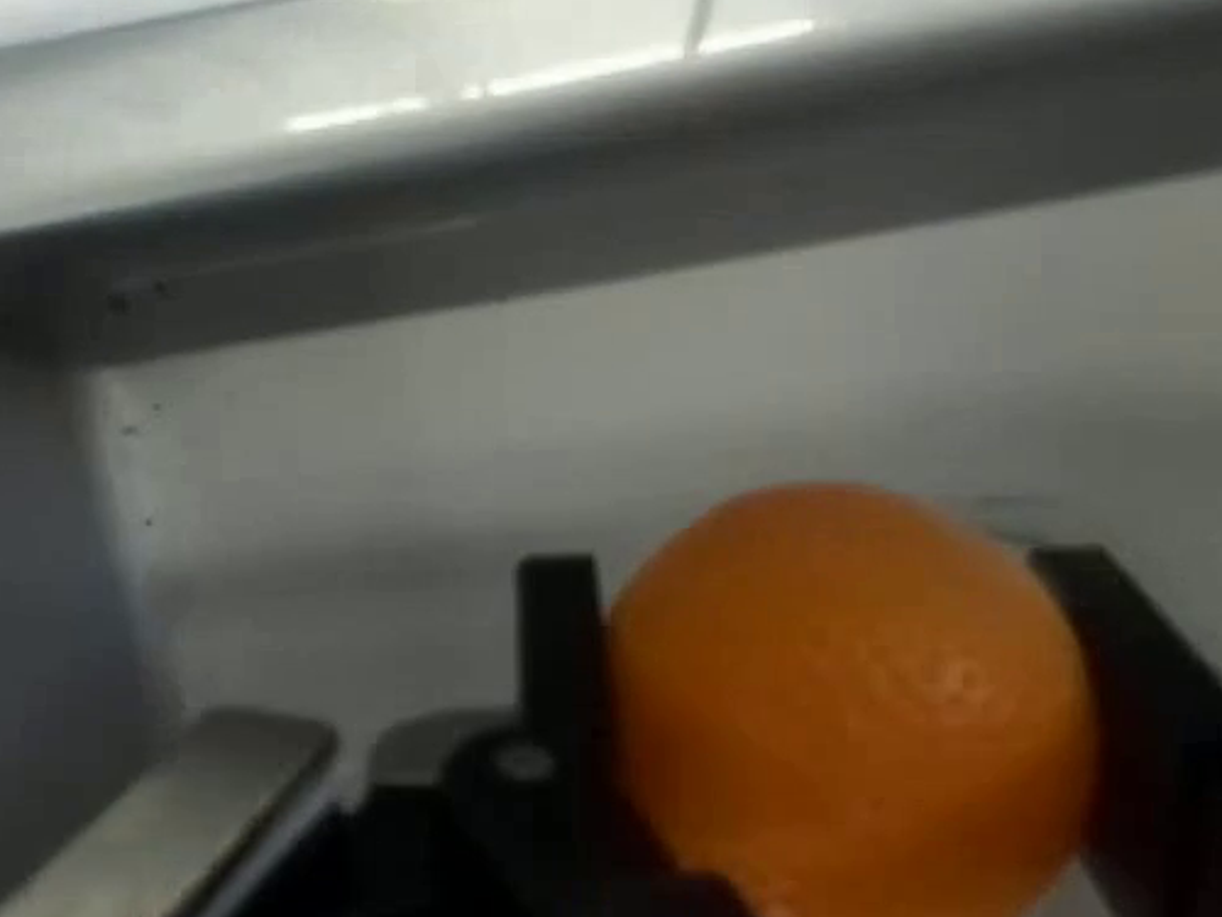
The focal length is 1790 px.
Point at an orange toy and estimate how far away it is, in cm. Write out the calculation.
Pixel: (854, 705)
Edges: (676, 536), (1036, 896)
Size in pixels = √((1036 − 676)² + (896 − 536)²) = 509 px
Physical size ≈ 4.1 cm
Depth = focal length × physical size ÷ size in pixels = 1790 × 4.1 ÷ 509 = 14.4 cm
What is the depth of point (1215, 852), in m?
0.131
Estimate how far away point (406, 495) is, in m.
0.228
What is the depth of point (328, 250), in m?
0.221
